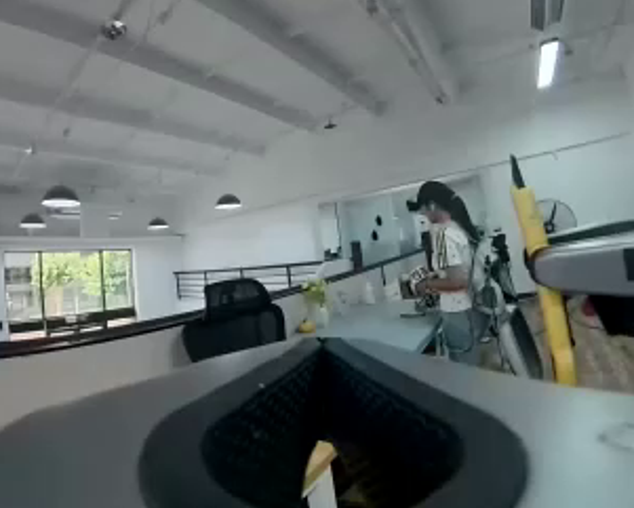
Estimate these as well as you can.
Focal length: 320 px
Estimate the camera's range to the spot at (169, 70). In meters, please. Answer: Around 3.44 meters.
does the spot at (434, 102) sit closer to the lens than the spot at (199, 161) does
Return a boolean. Answer: True
Is the spot at (573, 68) farther from the camera than the spot at (308, 230)? Return a boolean. Answer: False
I'm trying to tell which is farther from the camera, the spot at (258, 64) or the spot at (550, 60). Answer: The spot at (258, 64).
I need the actual distance from the spot at (169, 70) to the spot at (550, 60), not the on-screen one. In meters, please. Answer: Around 4.62 meters.
How long would a straight line from the spot at (434, 102) to the spot at (308, 230) be? In meters, please. Answer: Around 3.46 meters.
